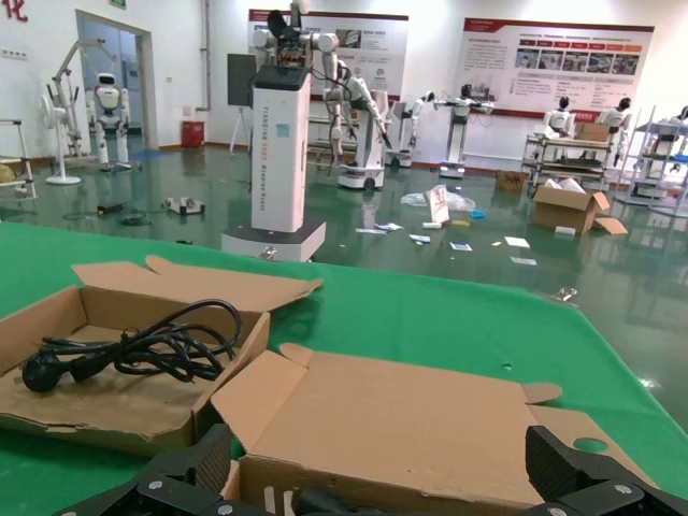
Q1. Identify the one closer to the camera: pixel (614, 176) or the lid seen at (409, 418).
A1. Should be the lid seen at (409, 418).

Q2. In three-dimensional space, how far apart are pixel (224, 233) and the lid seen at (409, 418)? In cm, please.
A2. Approximately 235.2 centimetres.

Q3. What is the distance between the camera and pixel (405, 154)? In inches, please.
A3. The depth is 273.3 inches.

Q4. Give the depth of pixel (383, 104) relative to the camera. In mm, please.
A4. The camera is 5865 millimetres from pixel (383, 104).

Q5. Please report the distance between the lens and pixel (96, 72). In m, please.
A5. Depth: 5.497 metres.

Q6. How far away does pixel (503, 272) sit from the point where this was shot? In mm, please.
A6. It's 3137 millimetres away.

